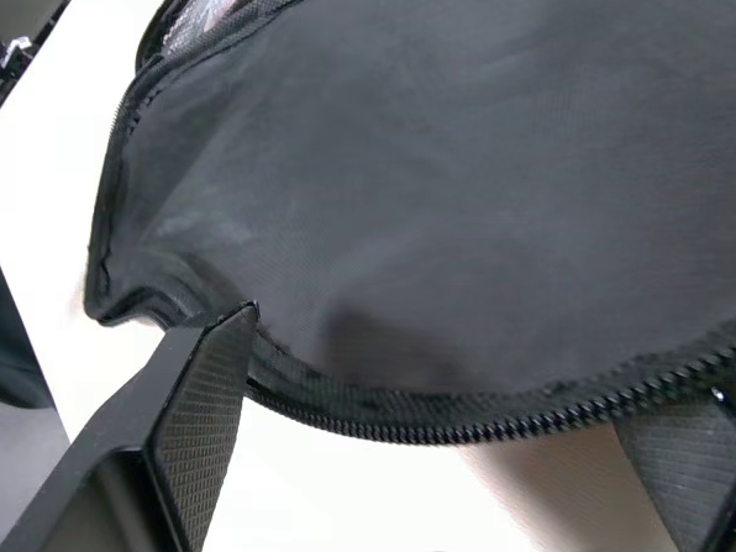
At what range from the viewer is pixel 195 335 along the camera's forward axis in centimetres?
7.9

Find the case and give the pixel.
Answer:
(469, 185)

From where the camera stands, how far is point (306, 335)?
4.72 inches

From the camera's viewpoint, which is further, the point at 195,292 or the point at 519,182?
the point at 195,292

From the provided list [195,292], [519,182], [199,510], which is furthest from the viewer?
[195,292]

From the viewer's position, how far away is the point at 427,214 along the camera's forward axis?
0.385ft

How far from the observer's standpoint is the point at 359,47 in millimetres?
153

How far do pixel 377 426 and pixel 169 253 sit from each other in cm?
11.5

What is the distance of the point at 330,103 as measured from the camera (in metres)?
0.15

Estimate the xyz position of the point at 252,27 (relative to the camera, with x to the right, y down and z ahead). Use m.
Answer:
(-0.046, -0.100, 0.193)

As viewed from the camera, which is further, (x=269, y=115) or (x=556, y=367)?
(x=269, y=115)

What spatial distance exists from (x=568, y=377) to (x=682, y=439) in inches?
0.70

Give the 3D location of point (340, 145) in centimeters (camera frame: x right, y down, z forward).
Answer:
(-0.8, -3.9, 14.5)

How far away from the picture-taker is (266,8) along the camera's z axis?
18.9 centimetres

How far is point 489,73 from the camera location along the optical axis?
0.403ft

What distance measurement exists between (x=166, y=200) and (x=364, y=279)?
0.373 ft

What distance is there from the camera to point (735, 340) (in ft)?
0.23

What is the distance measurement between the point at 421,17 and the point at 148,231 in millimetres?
128
